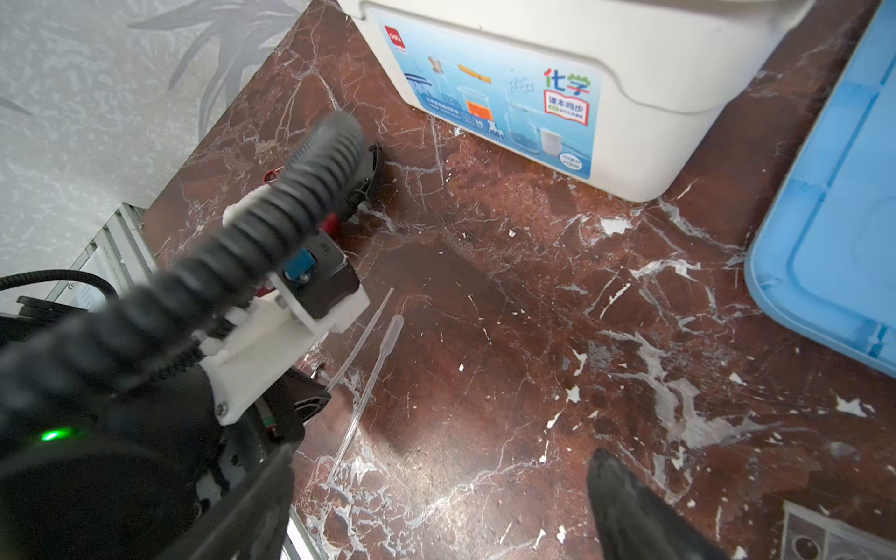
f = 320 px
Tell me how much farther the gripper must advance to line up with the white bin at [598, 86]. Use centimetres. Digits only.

12.9

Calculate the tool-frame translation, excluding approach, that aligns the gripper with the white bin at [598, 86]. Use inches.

right: 3.5 and up: 3.9

